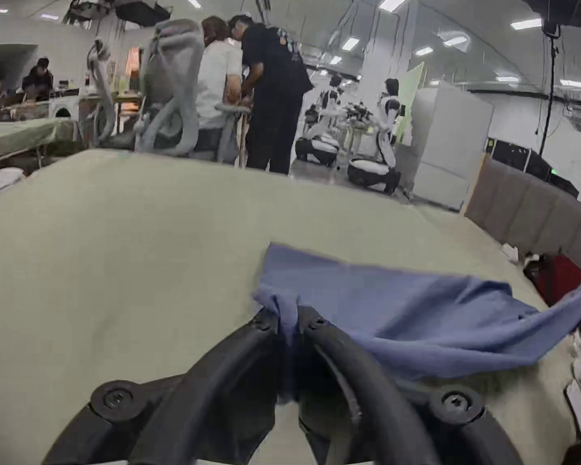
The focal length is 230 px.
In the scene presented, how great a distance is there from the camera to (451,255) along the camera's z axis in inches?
23.12

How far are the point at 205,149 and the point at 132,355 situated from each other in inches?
40.53

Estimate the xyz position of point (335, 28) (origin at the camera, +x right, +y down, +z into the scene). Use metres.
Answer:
(1.422, -6.083, 5.015)

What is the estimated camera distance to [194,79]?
0.780 metres

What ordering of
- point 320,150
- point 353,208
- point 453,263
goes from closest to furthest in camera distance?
point 453,263 < point 353,208 < point 320,150

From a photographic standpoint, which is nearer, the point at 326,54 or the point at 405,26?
the point at 405,26

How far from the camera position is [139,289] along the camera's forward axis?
281 millimetres

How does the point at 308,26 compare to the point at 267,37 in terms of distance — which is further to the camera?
the point at 308,26

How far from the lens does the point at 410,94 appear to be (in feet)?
9.807

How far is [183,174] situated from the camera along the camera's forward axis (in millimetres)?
720

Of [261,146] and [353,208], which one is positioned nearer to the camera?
[353,208]

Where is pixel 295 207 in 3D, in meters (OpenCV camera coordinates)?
(0.015, -0.073, 0.667)

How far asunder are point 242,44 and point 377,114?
2120 millimetres

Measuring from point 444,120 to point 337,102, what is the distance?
165.1 cm

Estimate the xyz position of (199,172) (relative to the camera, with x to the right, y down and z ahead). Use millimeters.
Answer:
(-327, -210, 764)

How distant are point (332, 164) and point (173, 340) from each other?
376.7 centimetres

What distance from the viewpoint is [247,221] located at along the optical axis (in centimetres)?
53.0

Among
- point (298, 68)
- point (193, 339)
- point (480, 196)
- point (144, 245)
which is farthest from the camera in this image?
point (298, 68)

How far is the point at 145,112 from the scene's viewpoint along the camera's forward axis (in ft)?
2.850

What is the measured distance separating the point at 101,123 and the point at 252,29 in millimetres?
1173

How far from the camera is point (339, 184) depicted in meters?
2.887

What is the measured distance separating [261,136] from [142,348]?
1.369m

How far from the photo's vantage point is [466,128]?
7.811 feet
